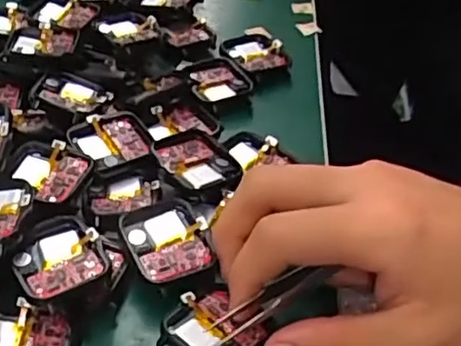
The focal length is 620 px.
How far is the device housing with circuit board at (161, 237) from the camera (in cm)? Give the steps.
Edges: (126, 249), (205, 221)
Actual span ≈ 3.8 cm
Span in the image = sqrt((205 - 126)^2 + (249 - 221)^2) = 84 px
Distance = focal length * actual span / span in the image = 620 * 3.8 / 84 = 28.0 cm
